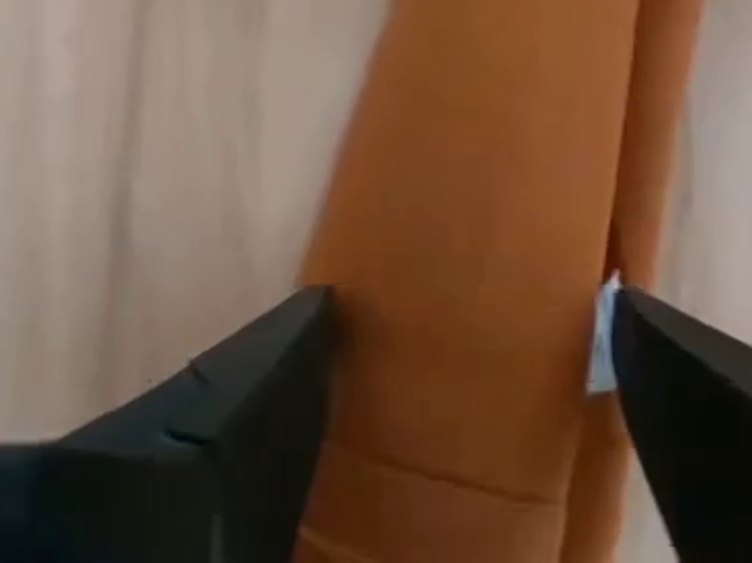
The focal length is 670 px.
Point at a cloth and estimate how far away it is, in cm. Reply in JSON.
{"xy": [507, 160], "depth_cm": 12.7}
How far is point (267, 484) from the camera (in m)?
0.072
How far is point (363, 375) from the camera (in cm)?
11.6
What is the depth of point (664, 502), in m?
0.089
